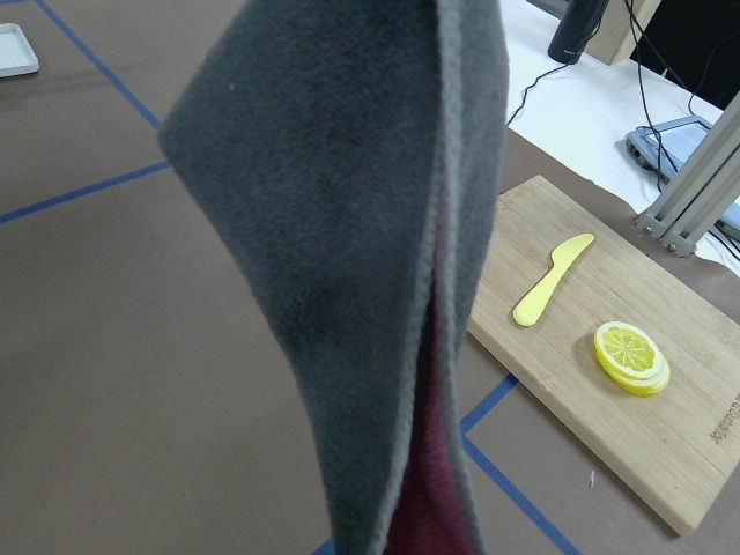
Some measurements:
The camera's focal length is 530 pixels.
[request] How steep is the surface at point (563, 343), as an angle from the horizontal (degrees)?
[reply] 0
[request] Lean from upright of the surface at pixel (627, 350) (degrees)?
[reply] 88
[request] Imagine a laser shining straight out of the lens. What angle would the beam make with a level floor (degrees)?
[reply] 49
